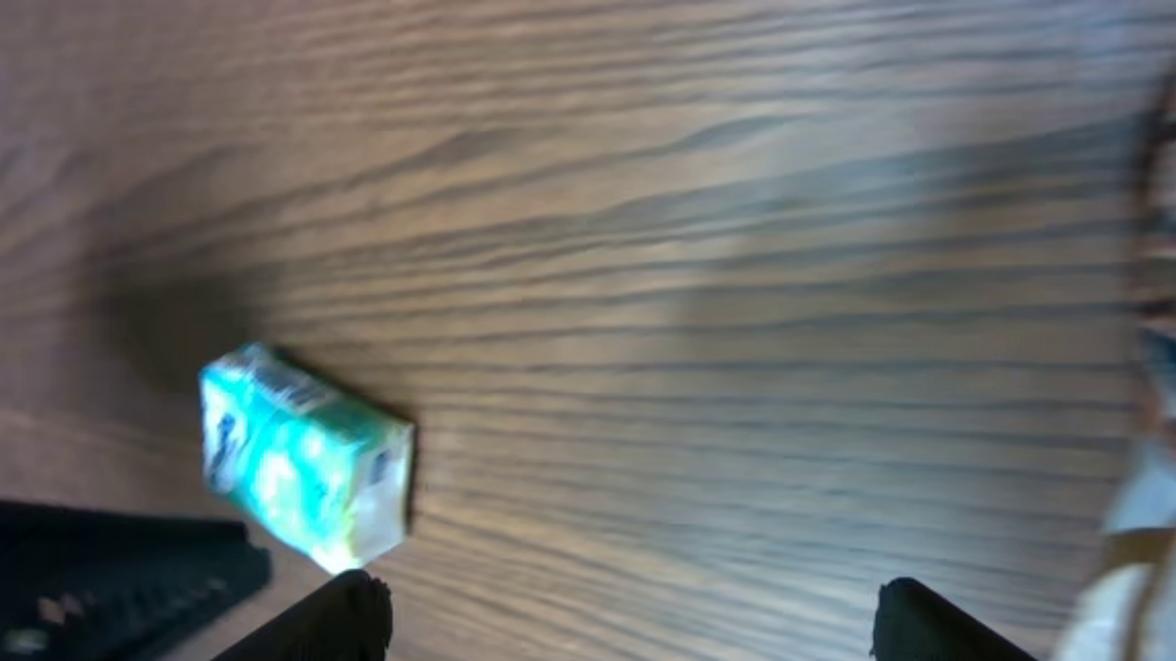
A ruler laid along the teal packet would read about eight centimetres.
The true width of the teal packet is five centimetres.
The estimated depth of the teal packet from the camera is twenty centimetres.
